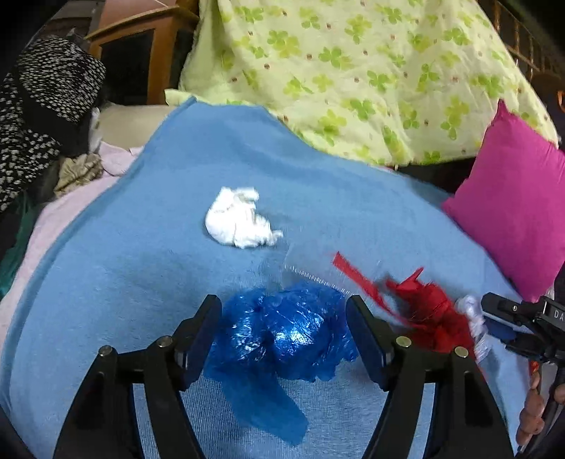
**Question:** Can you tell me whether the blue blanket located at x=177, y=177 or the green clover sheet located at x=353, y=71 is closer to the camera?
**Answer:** blue blanket

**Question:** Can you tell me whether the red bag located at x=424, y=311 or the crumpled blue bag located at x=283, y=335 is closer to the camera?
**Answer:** crumpled blue bag

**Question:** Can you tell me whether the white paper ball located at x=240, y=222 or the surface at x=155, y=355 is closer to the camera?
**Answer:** surface at x=155, y=355

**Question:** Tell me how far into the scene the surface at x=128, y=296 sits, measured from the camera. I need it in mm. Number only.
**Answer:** 150

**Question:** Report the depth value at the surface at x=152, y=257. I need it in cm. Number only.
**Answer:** 18.5

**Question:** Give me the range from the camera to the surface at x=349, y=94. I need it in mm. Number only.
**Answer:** 627

